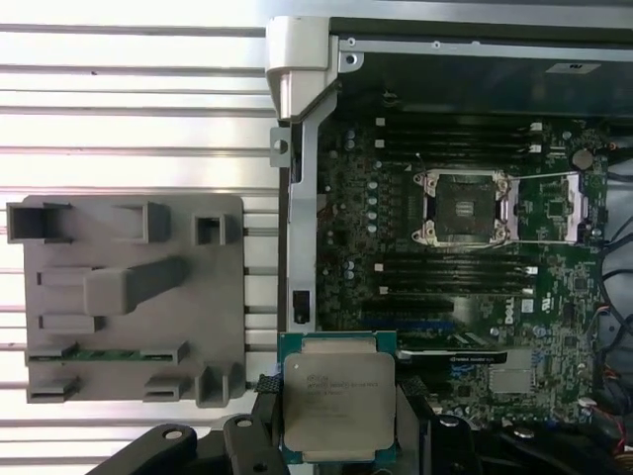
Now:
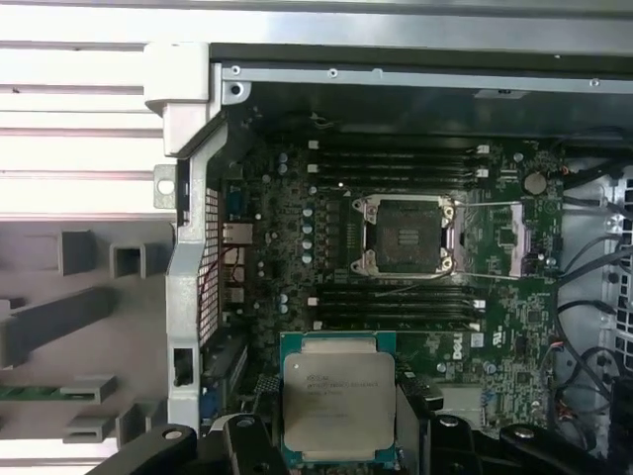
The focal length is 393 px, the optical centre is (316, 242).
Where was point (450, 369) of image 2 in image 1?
[502, 333]
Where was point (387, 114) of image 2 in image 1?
[456, 91]
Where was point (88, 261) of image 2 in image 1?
[165, 232]
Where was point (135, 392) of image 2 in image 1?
[204, 356]
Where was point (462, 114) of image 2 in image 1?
[525, 91]
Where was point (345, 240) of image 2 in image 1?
[406, 212]
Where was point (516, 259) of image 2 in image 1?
[573, 225]
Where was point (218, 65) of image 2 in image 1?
[335, 37]
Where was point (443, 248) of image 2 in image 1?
[497, 219]
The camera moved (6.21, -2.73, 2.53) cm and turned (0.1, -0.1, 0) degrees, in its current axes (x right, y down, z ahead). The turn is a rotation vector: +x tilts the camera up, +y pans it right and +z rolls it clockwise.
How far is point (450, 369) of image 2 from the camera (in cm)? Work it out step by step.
In image 1: (502, 333)
Lens distortion: small
With the camera's turn undone = (502, 333) rotated by (-0.1, 0.1, 0) degrees = (503, 334)
Parallax in x = 503 − 450 = 53 px
Pixels from centre = 503 − 316 = 187 px
Depth = (focal length × move right − pixels from centre × move ahead) / parallax = (393 × 6.21 − 187 × 2.53) / 53 = (2440.53 − 473.11) / 53 = 1967.42 / 53 = 37.1 cm
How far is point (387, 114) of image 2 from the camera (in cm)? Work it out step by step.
In image 1: (456, 91)
Lens distortion: small
With the camera's turn undone = (456, 91) rotated by (-0.1, 0.1, 0) degrees = (457, 92)
Parallax in x = 457 − 387 = 70 px
Pixels from centre = 457 − 316 = 141 px
Depth = (focal length × move right − pixels from centre × move ahead) / parallax = (393 × 6.21 − 141 × 2.53) / 70 = (2440.53 − 356.73) / 70 = 2083.8 / 70 = 29.8 cm
